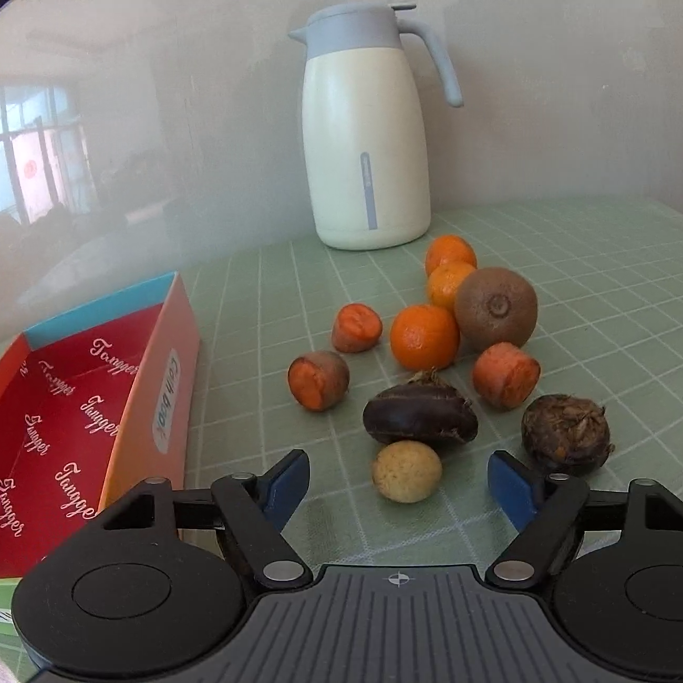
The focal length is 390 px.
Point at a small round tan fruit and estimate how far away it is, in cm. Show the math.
Location: (406, 471)
Endpoints: (371, 472), (441, 472)
Apparent size = 441 - 371 = 70 px
Actual size ≈ 2.7 cm
Depth = focal length · actual size / apparent size = 390 · 2.7 / 70 = 15.0 cm
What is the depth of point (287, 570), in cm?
6.1
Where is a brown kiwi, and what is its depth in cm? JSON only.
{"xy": [497, 307], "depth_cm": 19.2}
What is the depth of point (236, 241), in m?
0.46
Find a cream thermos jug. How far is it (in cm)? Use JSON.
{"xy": [362, 114], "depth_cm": 31.2}
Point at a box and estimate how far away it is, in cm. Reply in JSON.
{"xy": [85, 402], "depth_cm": 22.3}
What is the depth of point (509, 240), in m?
0.39
